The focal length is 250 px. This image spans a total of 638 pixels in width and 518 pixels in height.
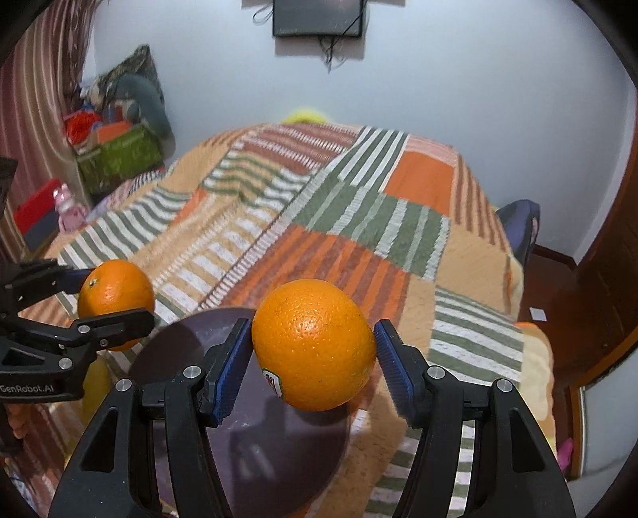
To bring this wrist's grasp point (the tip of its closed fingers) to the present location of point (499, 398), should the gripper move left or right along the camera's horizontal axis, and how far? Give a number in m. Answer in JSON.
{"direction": "right", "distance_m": 0.058}

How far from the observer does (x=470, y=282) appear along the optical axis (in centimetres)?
28.1

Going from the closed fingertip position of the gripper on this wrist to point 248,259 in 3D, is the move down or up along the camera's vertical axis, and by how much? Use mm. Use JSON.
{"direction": "up", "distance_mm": 42}

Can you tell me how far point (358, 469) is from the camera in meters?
0.13

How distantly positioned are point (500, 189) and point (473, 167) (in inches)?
8.92

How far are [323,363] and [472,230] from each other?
35.6 centimetres

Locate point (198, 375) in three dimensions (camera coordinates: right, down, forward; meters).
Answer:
(-0.038, 0.037, 0.070)

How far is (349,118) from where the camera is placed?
1.02m

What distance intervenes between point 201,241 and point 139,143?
4.409 feet

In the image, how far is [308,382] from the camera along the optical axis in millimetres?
92

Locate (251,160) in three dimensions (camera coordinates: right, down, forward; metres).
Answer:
(-0.104, -0.178, 0.389)

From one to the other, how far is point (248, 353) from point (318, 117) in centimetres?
121.1

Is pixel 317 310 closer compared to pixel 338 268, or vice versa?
pixel 317 310

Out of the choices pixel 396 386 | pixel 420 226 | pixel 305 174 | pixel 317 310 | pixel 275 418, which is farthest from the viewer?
pixel 305 174

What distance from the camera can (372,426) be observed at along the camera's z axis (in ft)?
0.49

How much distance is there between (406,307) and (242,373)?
189 mm

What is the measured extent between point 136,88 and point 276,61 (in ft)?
2.74

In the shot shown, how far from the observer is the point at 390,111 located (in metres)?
0.94

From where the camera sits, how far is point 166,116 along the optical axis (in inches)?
42.40

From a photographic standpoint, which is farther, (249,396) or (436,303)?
(436,303)

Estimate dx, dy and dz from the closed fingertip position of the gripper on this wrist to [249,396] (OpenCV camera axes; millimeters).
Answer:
(-50, 67, 40)

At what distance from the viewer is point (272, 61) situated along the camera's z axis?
34.25 inches

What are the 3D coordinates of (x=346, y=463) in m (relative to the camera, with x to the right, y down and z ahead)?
(0.025, 0.144, 0.134)

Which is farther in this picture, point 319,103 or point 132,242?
point 319,103

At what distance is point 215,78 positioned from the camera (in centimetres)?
95.6

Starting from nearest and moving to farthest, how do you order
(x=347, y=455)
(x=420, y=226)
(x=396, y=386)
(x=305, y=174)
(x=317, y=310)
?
(x=396, y=386), (x=317, y=310), (x=347, y=455), (x=420, y=226), (x=305, y=174)

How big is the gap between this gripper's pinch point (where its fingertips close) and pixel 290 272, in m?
0.14
